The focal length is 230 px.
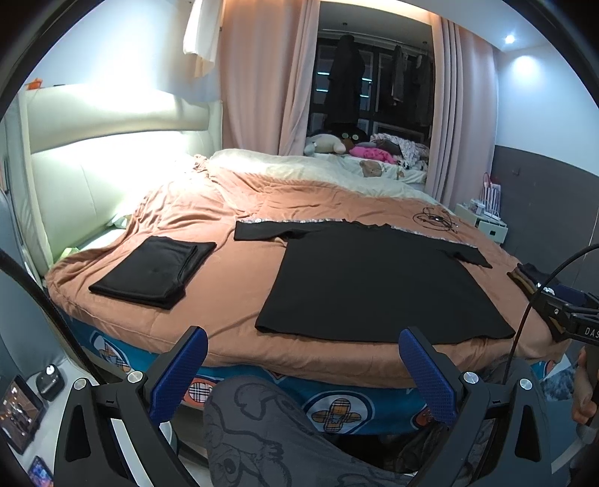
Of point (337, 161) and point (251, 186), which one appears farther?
point (337, 161)

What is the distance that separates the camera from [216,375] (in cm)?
35.8

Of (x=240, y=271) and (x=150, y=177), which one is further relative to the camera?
(x=150, y=177)

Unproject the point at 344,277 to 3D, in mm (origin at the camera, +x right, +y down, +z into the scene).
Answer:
(95, 41, 496)

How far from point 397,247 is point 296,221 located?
378 mm

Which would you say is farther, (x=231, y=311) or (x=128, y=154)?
(x=128, y=154)

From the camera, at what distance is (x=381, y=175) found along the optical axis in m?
1.762

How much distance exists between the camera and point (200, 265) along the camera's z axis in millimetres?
515

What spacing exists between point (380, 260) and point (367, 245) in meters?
0.083

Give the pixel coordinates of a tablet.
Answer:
[19, 416]

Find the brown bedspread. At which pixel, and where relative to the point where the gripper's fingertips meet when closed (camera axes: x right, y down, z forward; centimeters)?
(232, 300), offset (-12.9, 4.5, 29.5)

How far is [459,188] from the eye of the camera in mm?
1572

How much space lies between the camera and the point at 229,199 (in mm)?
959

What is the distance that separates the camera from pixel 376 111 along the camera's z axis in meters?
2.125

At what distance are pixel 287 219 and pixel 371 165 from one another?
1280mm

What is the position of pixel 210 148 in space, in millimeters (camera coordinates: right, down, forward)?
(-677, -828, 1511)

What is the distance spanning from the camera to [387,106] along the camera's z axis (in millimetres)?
2061

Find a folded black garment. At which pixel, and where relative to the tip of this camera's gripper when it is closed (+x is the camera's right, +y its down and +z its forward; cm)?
(154,272), offset (-32.8, -0.5, 31.4)

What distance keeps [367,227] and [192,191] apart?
680 millimetres

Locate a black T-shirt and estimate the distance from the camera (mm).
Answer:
[367, 277], 500 mm

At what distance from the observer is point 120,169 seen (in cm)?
70.2
